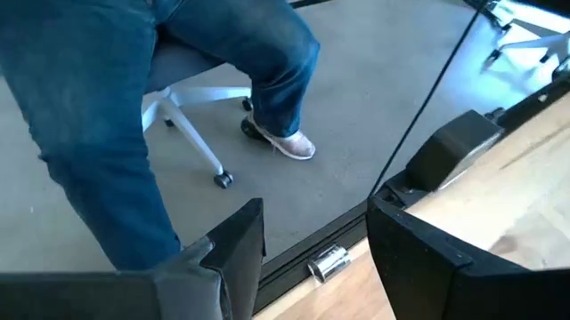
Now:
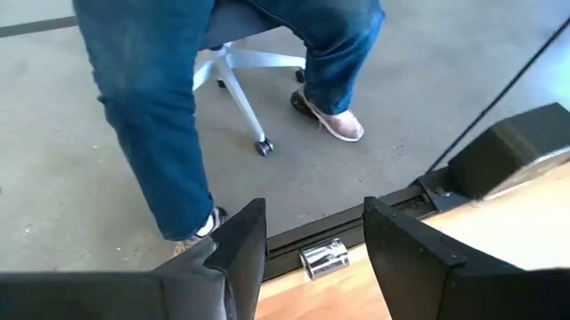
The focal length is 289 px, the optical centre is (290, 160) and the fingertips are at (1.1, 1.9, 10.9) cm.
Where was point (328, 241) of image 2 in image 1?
[328, 247]
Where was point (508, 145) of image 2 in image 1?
[446, 146]
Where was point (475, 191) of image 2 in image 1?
[430, 185]
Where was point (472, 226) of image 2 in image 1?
[434, 214]
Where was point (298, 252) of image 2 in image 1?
[306, 263]
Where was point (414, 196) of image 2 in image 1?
[385, 197]
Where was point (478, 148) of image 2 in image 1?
[428, 152]
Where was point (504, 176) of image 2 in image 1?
[449, 169]
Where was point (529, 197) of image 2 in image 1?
[469, 183]
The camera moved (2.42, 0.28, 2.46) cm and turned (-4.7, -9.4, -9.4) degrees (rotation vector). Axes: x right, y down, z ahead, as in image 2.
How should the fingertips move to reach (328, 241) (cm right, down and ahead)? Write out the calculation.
In image 1: (328, 247)
Lens distortion: small
Without the rotation = (328, 247) rotated by (4.7, 9.4, 9.4) degrees = (363, 233)
Disparity in x = 363 - 328 = 35 px
Pixels from centre = 363 - 290 = 73 px
Depth = (focal length * move right - pixels from centre * move ahead) / disparity = (289 * 2.42 - 73 * 2.46) / 35 = (699.38 - 179.58) / 35 = 519.8 / 35 = 14.9 cm
Right of the camera = (x - centre x) * depth / focal length = (328 - 290) * 14.9 / 289 = 2.0 cm
Down from the camera = (y - centre y) * depth / focal length = (241 - 160) * 14.9 / 289 = 4.2 cm
From the fingertips = (right, down, depth) - fingertips = (2.0, 4.2, 14.9) - (1.1, 1.9, 10.9) = (0.9, 2.3, 4.0) cm
Would closing now pinch that exact spot? no
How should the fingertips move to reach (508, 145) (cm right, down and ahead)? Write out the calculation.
In image 1: (446, 146)
Lens distortion: small
Without the rotation = (446, 146) rotated by (4.7, 9.4, 9.4) degrees = (517, 152)
Disparity in x = 517 - 508 = 9 px, too small to triangulate
Estimated depth ≈ 13.5 cm
Right of the camera = (x - centre x) * depth / focal length = (508 - 290) * 13.5 / 289 = 10.2 cm
Down from the camera = (y - centre y) * depth / focal length = (145 - 160) * 13.5 / 289 = -0.7 cm
From the fingertips = (right, down, depth) - fingertips = (10.2, -0.7, 13.5) - (1.1, 1.9, 10.9) = (9.1, -2.6, 2.6) cm
Would closing now pinch that exact spot? no
